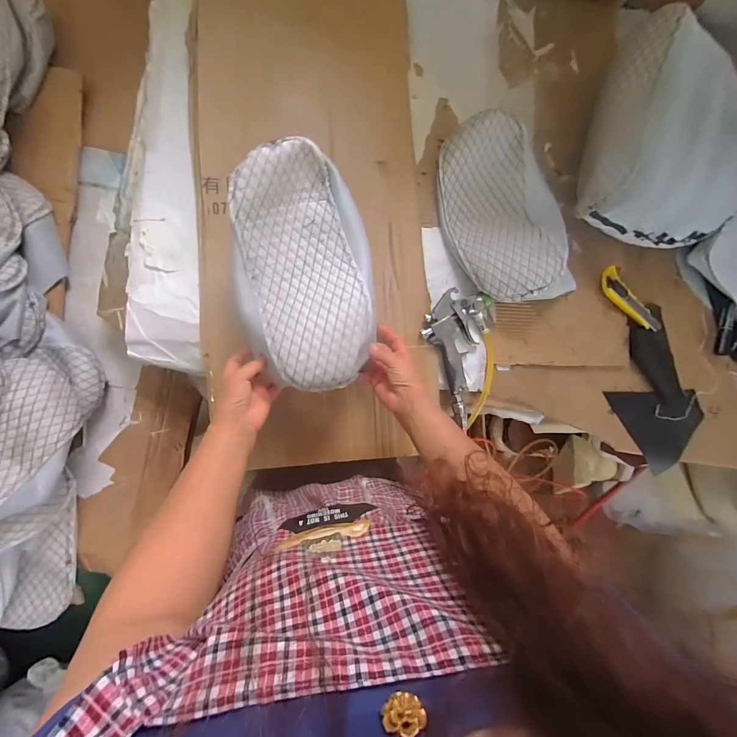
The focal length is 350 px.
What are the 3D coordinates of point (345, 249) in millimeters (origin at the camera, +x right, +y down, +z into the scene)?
(-33, -169, 495)

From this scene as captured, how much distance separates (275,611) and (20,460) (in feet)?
1.72

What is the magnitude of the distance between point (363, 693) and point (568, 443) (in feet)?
3.99

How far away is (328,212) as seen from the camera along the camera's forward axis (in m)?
0.49

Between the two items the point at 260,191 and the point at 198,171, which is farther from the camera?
the point at 198,171

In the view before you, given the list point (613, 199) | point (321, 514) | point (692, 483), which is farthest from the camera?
point (692, 483)

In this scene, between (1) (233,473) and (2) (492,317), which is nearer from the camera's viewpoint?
(1) (233,473)

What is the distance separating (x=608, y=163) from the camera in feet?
1.68

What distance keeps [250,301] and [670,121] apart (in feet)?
2.11

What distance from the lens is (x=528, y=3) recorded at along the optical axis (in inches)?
25.47

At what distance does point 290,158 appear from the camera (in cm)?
44.2

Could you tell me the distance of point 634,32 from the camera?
0.53m

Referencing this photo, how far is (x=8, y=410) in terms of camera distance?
491 millimetres

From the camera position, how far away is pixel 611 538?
1349mm

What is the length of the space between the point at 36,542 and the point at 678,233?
3.739ft

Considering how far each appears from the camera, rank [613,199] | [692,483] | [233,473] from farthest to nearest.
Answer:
1. [692,483]
2. [613,199]
3. [233,473]

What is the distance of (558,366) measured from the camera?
611 mm

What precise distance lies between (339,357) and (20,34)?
2.612 feet

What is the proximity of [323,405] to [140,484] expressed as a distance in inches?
14.99

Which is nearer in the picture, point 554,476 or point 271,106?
point 271,106

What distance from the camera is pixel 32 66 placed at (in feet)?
1.98

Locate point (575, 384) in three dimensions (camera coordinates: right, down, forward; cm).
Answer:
(36.8, 2.8, 62.0)

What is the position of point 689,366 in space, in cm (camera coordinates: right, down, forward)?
(61.1, -0.3, 66.3)
